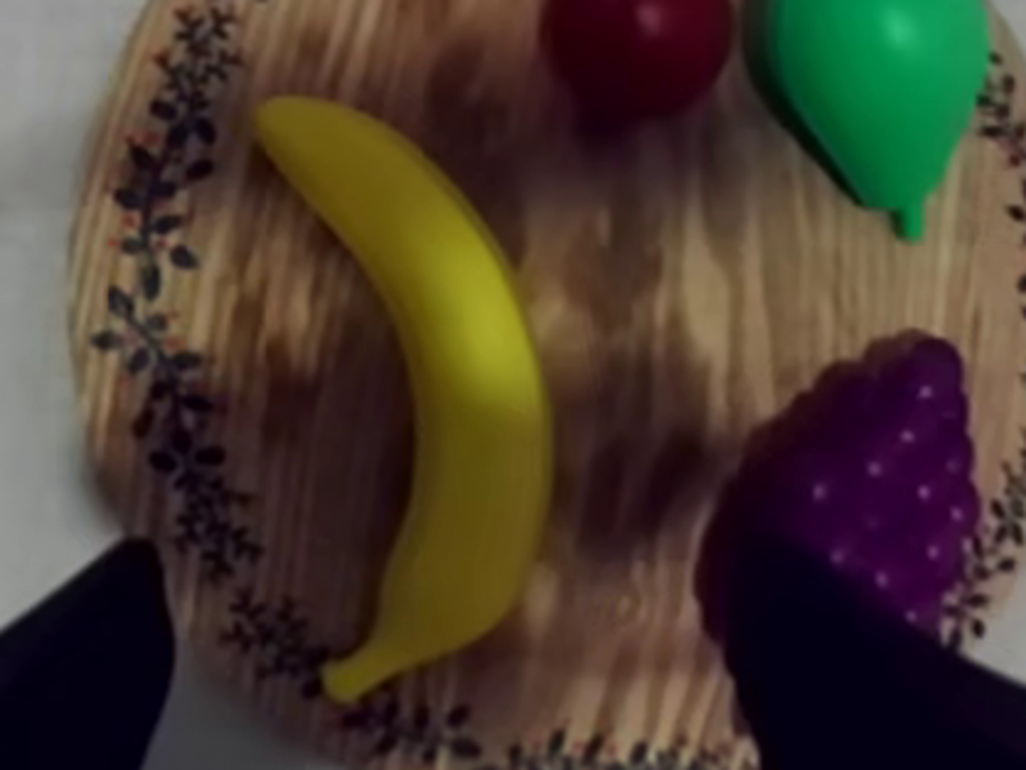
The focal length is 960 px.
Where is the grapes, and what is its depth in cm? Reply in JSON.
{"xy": [877, 473], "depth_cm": 21.9}
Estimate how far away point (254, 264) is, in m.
0.23
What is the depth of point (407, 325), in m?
0.21
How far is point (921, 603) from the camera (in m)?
0.22
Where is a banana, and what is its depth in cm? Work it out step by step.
Location: (461, 399)
Endpoints: (383, 123), (449, 653)
Span in the image = sqrt((449 - 383)**2 + (653 - 123)**2) = 534 px
Physical span ~ 12.5 cm
Depth = focal length * physical span / span in the image = 960 * 12.5 / 534 = 22.5 cm
